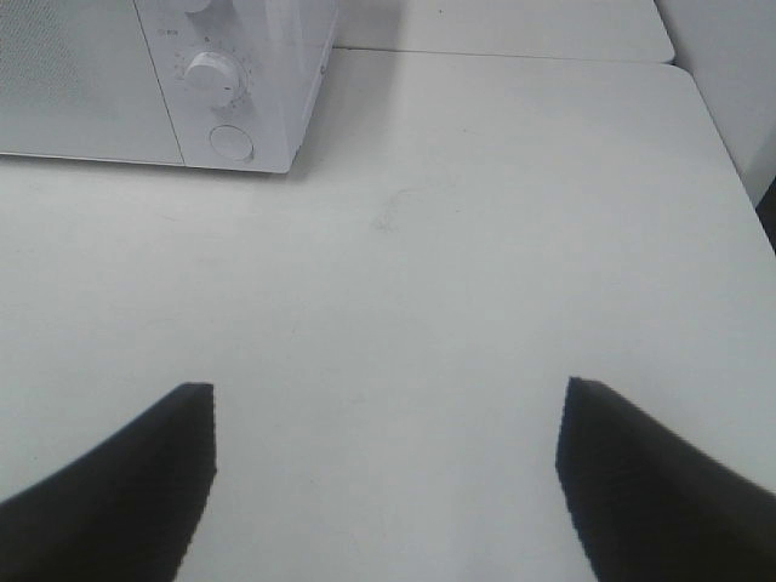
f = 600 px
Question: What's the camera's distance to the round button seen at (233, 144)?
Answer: 50.7 cm

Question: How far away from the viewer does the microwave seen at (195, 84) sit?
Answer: 44.7 cm

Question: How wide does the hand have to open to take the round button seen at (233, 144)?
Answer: 3.7 cm

